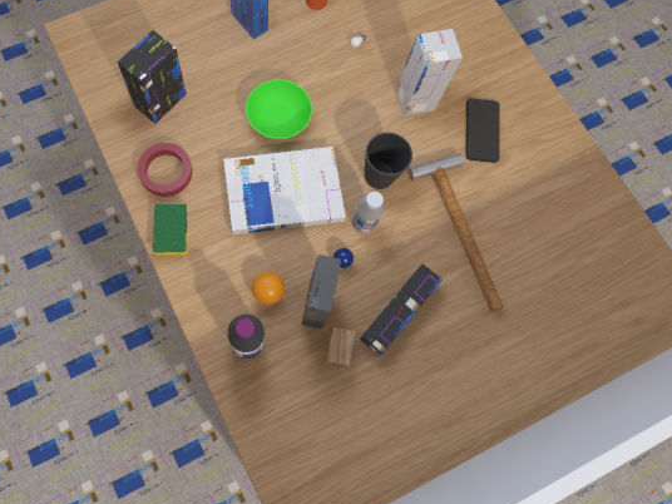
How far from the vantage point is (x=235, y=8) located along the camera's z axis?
1.30 m

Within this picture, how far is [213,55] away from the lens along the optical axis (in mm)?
1308

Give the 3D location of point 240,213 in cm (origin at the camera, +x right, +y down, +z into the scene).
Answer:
(-18.7, -7.5, 118.7)

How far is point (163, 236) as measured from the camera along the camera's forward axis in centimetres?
115.7

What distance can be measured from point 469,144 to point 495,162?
64mm

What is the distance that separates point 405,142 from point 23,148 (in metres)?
1.63

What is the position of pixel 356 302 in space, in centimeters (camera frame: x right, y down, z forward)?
(3.8, 9.7, 119.3)

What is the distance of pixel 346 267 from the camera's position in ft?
3.90

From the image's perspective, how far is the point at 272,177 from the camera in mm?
1216

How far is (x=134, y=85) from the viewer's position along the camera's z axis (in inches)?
44.76

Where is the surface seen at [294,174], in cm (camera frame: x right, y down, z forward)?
(-8.4, -15.4, 122.2)

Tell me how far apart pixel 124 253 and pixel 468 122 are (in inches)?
51.77

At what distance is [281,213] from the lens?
119.7cm

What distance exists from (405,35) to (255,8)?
346 millimetres

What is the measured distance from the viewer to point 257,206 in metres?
1.20

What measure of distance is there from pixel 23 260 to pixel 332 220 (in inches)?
54.24

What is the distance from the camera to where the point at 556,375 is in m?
1.20
